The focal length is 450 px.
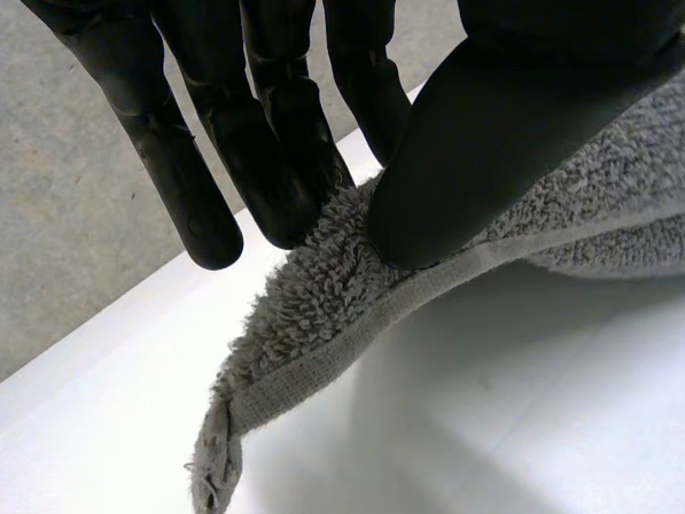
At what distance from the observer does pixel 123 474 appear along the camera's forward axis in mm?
318

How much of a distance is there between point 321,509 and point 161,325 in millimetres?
333

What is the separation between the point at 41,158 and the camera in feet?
1.76

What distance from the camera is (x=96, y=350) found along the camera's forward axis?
50.6cm

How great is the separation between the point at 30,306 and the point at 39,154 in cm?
19.1

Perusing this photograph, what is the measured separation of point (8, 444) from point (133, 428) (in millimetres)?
167

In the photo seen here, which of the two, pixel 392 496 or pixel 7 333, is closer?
pixel 392 496

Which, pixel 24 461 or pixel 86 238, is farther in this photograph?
pixel 86 238

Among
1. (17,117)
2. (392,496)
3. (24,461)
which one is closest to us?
(392,496)

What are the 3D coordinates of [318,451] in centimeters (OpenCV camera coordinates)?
(-1.3, 10.4, 24.1)

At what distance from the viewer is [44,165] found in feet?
1.77

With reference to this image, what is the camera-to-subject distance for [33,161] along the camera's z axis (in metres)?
0.53

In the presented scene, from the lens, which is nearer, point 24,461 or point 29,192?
point 24,461

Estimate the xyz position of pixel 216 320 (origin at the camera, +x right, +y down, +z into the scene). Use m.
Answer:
(-0.123, 0.062, 0.440)

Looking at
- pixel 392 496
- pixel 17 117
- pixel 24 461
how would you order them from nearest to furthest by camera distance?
pixel 392 496 < pixel 24 461 < pixel 17 117

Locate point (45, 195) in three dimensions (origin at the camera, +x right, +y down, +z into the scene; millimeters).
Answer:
(-364, -75, 547)

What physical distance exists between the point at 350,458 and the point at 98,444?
0.811 ft

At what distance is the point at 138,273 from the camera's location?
0.61 metres

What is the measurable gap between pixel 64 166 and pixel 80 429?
328 mm

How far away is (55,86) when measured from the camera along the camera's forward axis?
52.9 centimetres

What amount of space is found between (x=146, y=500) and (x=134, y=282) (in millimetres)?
383

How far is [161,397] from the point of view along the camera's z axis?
376 mm

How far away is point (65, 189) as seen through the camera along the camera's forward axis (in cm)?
55.6
